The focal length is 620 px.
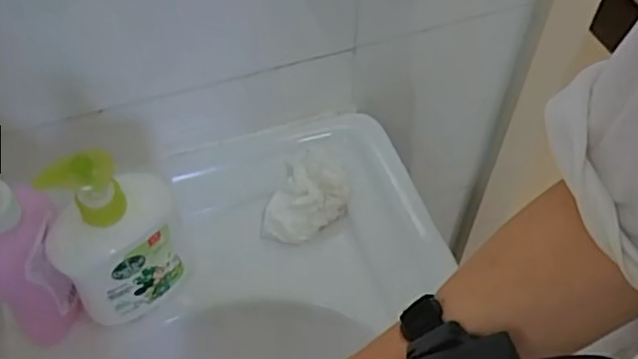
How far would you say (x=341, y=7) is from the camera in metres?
0.784

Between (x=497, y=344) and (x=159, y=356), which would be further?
(x=159, y=356)

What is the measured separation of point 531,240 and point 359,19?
21.75 inches

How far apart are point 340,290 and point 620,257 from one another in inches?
11.02

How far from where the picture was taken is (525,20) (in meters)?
0.595

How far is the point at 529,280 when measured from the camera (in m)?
0.325

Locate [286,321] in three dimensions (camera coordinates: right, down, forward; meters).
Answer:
(-0.027, 0.120, 0.527)

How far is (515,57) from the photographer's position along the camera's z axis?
0.643 metres

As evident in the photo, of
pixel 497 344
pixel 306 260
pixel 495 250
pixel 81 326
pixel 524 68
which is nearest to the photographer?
pixel 497 344

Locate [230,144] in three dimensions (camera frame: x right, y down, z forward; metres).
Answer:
(-0.084, -0.033, 0.590)

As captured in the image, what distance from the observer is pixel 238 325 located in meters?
0.525

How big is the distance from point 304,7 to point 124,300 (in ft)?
1.490

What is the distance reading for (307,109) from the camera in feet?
2.076

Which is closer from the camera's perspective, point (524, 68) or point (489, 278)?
point (489, 278)

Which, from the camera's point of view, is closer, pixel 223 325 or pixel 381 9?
pixel 223 325

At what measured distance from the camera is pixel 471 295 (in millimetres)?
338

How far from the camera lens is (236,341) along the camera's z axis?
529 millimetres

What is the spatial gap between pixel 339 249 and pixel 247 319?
10.1 cm

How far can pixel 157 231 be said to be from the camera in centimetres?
44.4

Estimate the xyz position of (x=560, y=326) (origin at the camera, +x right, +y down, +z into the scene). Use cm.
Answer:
(12.7, 7.7, 32.7)

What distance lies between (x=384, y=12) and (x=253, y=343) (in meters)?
0.492

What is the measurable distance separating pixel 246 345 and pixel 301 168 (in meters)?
0.163

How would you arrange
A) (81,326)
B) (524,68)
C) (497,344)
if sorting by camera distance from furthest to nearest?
(524,68) → (81,326) → (497,344)
